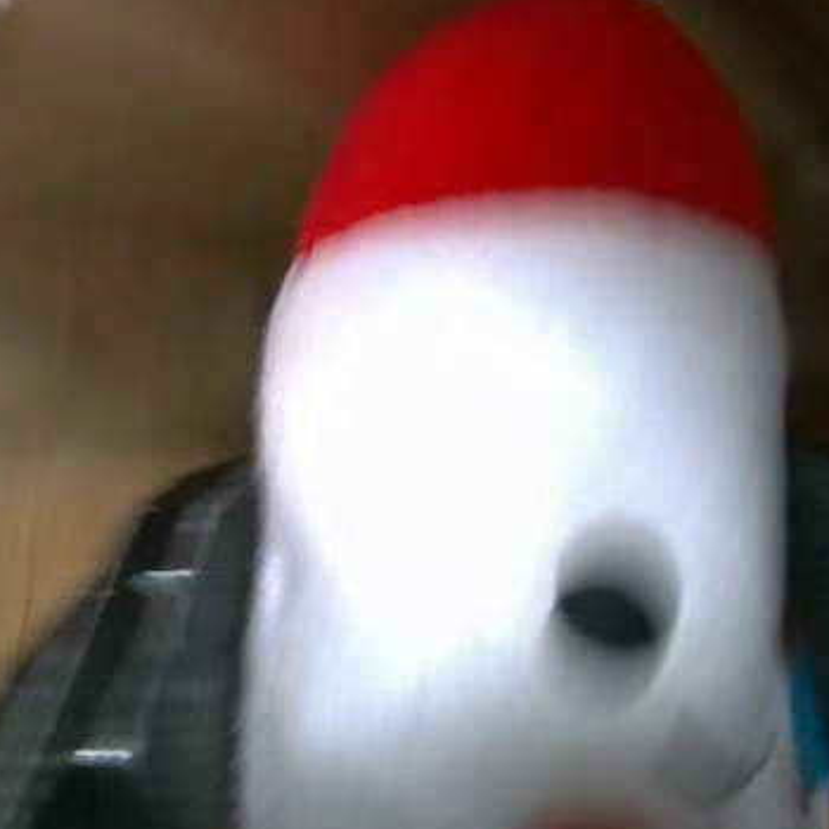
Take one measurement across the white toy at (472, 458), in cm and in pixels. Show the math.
True span ≈ 4.7 cm
Edges: (261, 458), (782, 458)
Apparent span = 782 − 261 = 521 px
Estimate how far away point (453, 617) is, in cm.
7.2
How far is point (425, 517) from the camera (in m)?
0.074
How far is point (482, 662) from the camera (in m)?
0.071
